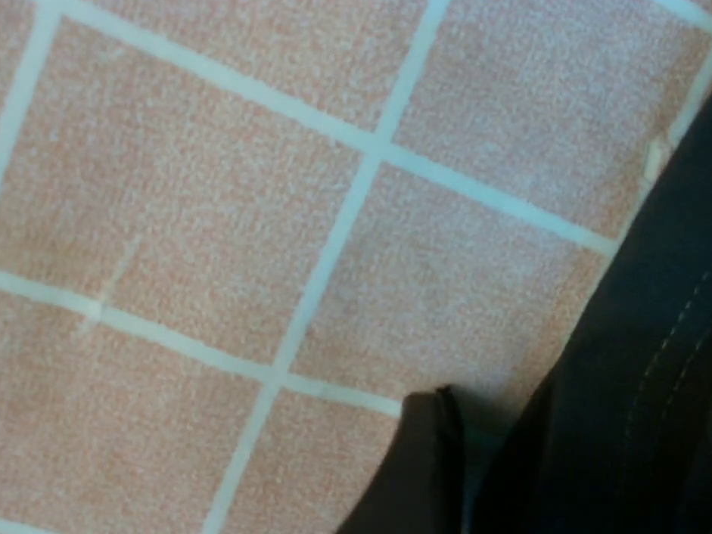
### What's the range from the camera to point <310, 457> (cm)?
11.7

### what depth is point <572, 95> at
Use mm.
107

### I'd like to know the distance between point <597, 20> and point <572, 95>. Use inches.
0.5

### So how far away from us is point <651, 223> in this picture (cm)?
11.4

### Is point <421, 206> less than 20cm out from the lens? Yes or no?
Yes.

